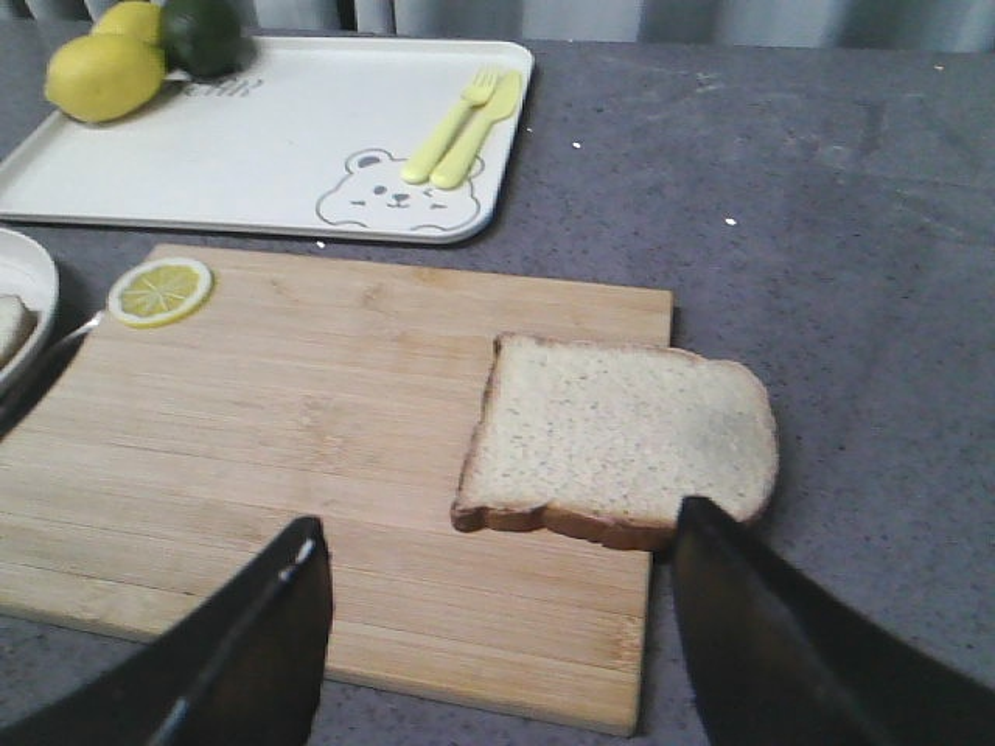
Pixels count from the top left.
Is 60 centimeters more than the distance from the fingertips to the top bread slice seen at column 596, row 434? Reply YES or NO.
YES
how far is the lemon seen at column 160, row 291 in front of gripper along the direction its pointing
33.9 centimeters
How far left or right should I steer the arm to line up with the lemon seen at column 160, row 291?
20.1 centimeters left
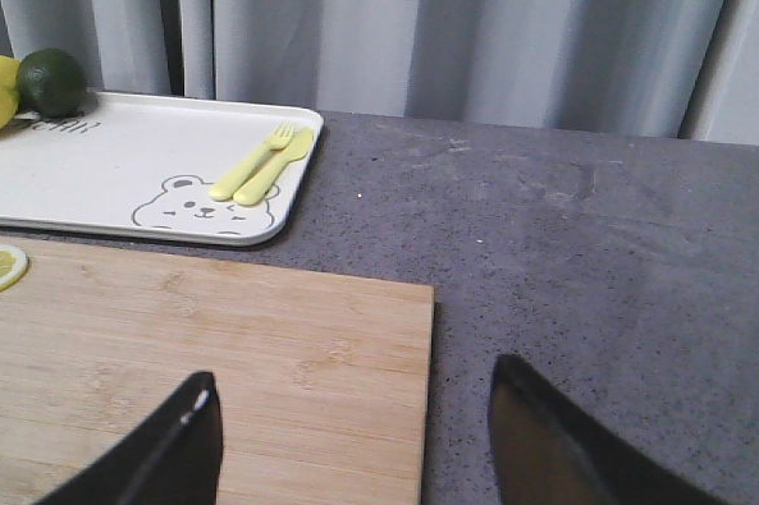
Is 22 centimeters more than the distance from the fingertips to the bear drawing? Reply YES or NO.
NO
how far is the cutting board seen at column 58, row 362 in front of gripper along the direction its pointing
20.9 centimeters
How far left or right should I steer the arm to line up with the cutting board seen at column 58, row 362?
16.6 centimeters left
